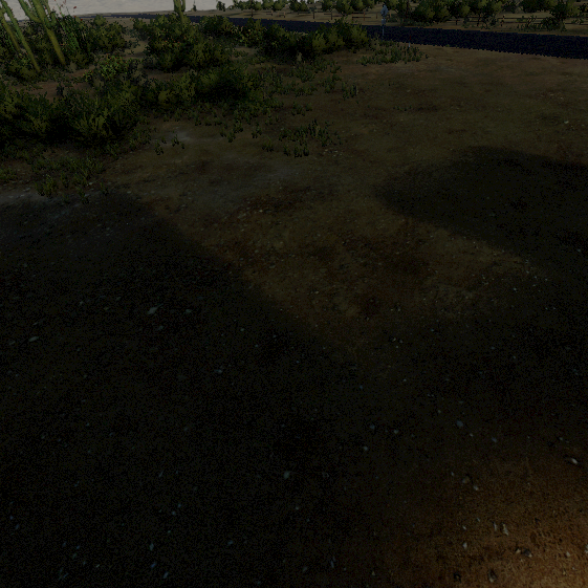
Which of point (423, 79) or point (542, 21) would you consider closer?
point (423, 79)

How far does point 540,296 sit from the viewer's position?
574 cm

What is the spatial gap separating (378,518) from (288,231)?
19.9 ft

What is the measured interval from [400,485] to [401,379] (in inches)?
56.2

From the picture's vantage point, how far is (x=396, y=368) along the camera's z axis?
5031 millimetres

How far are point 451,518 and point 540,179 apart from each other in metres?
9.24

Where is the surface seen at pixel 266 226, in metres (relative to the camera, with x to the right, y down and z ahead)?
(-0.66, -1.69, 8.37)

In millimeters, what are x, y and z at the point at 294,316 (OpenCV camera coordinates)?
(14, 388, 6094)

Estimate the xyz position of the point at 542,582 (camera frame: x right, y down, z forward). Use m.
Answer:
(2.30, 2.66, 3.08)

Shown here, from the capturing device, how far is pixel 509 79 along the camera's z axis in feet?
54.1

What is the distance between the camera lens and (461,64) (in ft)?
64.6

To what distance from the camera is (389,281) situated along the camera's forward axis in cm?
652

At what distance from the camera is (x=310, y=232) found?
8.01 metres

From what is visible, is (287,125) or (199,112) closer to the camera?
(287,125)

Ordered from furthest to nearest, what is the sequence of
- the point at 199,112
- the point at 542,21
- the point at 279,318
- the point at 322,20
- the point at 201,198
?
the point at 322,20 → the point at 542,21 → the point at 199,112 → the point at 201,198 → the point at 279,318

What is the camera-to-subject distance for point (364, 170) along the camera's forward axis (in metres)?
10.3

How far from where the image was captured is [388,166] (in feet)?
34.2

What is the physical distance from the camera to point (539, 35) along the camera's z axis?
25.2m

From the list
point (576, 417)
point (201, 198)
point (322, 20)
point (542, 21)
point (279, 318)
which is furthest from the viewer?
point (322, 20)

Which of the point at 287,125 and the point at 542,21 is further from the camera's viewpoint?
the point at 542,21

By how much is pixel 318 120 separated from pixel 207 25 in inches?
1484

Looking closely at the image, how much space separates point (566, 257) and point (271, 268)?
5993 mm

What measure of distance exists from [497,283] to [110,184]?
461 inches
